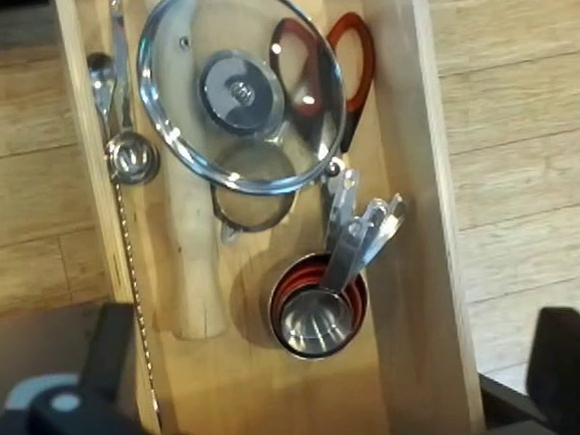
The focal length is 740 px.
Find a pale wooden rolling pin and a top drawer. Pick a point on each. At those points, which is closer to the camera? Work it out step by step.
Pale wooden rolling pin: pixel (190, 210), depth ≈ 57.0 cm
Top drawer: pixel (283, 411), depth ≈ 64.6 cm
Comparison: 57.0 < 64.6
Closer: pale wooden rolling pin
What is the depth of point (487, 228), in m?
1.22
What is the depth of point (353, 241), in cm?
56.3
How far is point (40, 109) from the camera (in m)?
1.14
